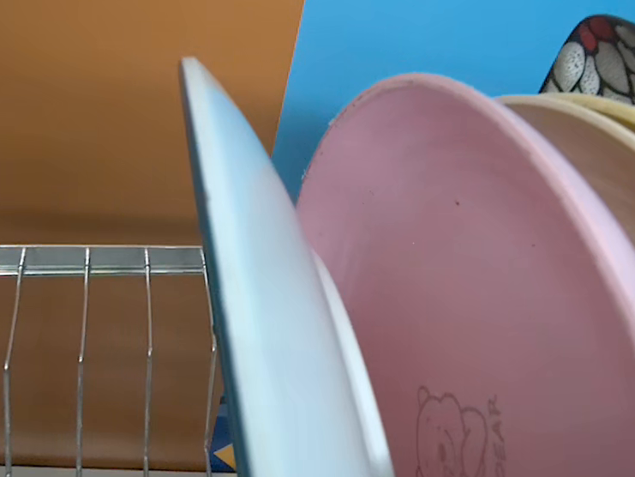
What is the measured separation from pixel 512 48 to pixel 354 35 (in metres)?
0.104

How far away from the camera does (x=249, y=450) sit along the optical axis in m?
0.074

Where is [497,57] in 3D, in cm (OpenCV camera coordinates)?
(11.7, -11.0, 35.9)

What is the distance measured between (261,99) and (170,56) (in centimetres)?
5.9

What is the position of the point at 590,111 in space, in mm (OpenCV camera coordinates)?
(65, -29, 132)

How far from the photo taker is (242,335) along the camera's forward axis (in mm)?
79

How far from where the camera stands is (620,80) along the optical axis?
19.5 cm

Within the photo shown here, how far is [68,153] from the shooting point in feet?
1.221

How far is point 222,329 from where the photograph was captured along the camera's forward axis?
81mm

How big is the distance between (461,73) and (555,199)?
0.289 metres

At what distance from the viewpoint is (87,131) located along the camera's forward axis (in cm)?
36.4

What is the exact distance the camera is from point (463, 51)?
1.165ft

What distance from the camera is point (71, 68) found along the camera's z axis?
34.0cm

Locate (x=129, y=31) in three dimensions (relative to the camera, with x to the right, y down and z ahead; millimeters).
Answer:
(-106, -112, 330)

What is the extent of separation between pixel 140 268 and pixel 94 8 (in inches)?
6.11

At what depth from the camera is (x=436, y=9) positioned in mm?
338
